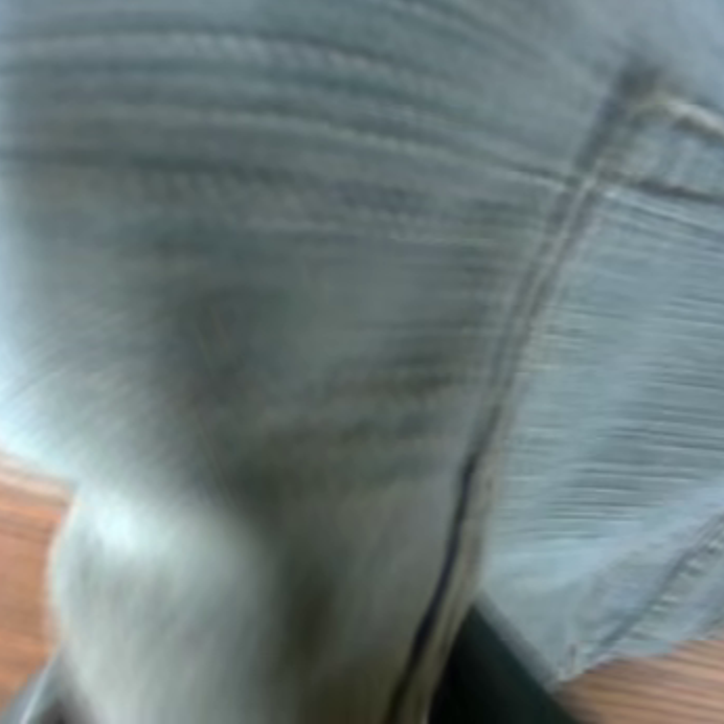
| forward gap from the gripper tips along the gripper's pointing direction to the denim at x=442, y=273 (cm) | 10.3 |
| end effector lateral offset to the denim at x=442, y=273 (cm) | right: 3.1 |
